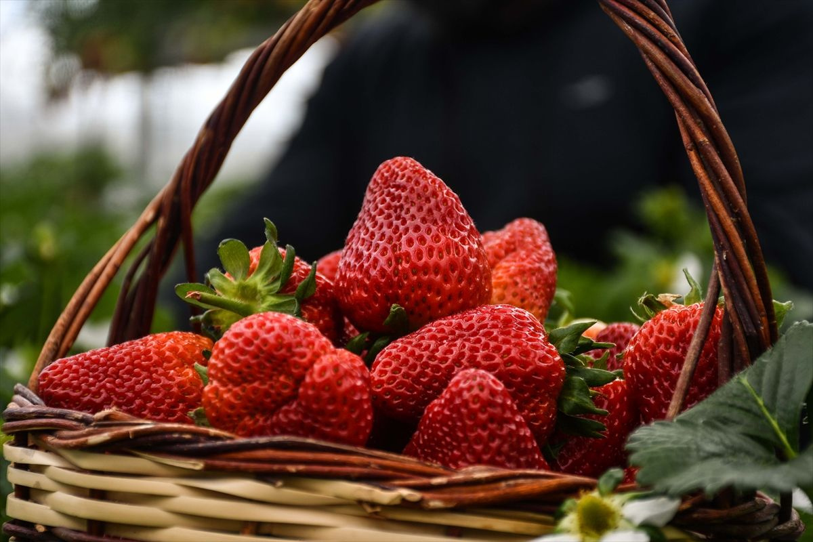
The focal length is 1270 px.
Would you mind estimating how wide the red strawberry at pixel (472, 349) is?
3.8 cm
How big is the green strawberry calyx at pixel (246, 285) along its longest side?
3.6 cm
How big is the pile of strawberry at pixel (400, 347) along its longest side?
17.5 cm
If I drew a straight line from the pile of strawberry at pixel (400, 347) to the red strawberry at pixel (472, 349), how long would it be?
1.9 cm
